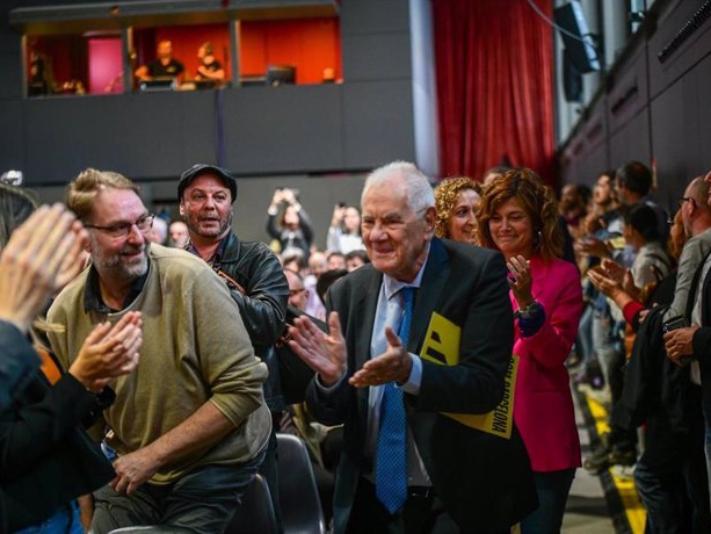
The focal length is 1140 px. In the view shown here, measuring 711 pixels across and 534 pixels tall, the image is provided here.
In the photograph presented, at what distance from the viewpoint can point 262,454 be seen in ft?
11.2

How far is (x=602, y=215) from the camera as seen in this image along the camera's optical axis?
26.9ft

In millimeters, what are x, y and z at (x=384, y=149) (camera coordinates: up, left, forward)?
(1564, -385, 15207)

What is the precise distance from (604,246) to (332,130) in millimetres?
9382

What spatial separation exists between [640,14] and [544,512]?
19.9 feet

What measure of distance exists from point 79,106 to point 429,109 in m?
5.68

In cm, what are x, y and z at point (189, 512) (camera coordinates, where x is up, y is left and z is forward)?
(-67, 45, 314)

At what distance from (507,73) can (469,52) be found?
0.78m

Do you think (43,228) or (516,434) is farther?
(516,434)

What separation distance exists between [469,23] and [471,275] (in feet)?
58.6

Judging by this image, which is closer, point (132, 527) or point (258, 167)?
point (132, 527)

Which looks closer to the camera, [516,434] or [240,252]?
[516,434]

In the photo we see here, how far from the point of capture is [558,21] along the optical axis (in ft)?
42.3

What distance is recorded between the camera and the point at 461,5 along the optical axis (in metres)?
20.2

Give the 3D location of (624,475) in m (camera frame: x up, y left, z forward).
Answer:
(-1.32, -1.71, 7.24)

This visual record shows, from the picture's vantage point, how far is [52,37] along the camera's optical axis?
51.3 feet

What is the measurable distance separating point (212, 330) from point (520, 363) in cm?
127

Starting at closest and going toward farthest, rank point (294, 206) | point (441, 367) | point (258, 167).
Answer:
point (441, 367)
point (294, 206)
point (258, 167)

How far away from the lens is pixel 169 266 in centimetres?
323

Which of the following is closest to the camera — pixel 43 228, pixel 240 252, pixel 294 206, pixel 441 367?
pixel 43 228

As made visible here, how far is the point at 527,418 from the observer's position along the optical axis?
3.93 m

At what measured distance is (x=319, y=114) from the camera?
15.2 m

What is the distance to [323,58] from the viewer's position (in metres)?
15.5
